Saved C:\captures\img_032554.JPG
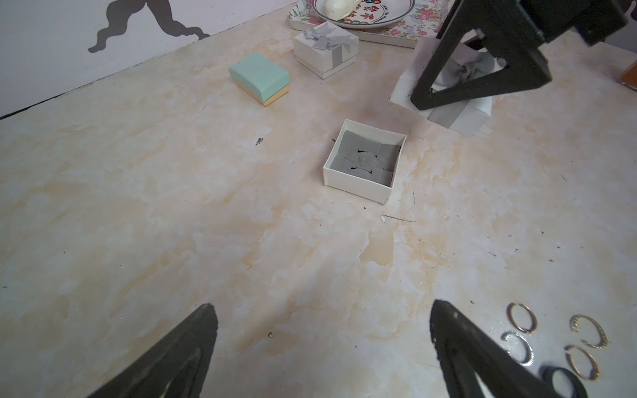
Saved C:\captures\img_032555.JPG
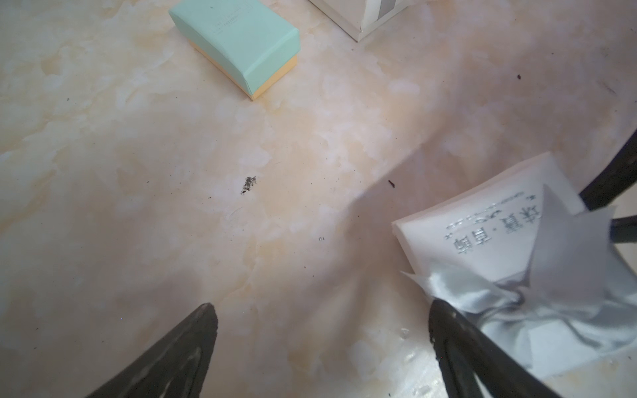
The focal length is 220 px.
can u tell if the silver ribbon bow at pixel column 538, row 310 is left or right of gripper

right

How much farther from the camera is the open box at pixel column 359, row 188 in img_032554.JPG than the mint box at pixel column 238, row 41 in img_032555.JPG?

90mm

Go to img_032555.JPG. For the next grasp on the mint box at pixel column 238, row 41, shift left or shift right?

left

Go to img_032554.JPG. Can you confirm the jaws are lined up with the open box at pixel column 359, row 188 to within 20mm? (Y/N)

N

